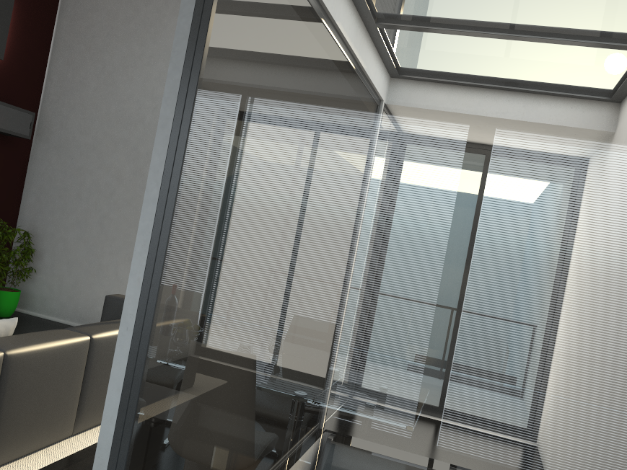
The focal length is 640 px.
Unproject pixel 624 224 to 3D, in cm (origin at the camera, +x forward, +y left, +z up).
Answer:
(165, -79, 3)

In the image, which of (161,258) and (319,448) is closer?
(319,448)

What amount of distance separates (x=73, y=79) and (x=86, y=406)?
4628 mm

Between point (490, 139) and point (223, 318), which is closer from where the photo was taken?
point (490, 139)

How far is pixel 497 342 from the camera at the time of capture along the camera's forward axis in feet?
5.64

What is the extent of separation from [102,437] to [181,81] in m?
1.15

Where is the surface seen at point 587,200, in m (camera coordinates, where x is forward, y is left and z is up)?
(1.68, -0.71, 0.09)

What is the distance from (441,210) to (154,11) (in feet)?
20.6

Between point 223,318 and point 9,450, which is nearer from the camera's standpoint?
point 223,318

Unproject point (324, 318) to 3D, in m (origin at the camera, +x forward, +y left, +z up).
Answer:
(1.84, -0.03, -0.24)

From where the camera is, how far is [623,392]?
1.63 m

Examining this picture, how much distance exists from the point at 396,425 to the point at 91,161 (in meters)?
6.31

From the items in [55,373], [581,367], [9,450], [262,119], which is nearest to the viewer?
[581,367]

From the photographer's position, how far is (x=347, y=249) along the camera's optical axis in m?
1.83

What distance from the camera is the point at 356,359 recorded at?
1.81 meters

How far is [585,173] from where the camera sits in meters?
1.68

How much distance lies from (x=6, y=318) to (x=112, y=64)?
3075mm

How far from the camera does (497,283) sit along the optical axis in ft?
5.65

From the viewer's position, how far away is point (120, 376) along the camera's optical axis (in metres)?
1.99

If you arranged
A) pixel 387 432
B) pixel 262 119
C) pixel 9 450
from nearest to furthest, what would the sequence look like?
pixel 387 432 < pixel 262 119 < pixel 9 450

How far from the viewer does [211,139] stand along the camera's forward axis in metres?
1.96

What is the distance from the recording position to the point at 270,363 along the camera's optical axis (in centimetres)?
188

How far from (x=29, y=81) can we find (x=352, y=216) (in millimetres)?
6627
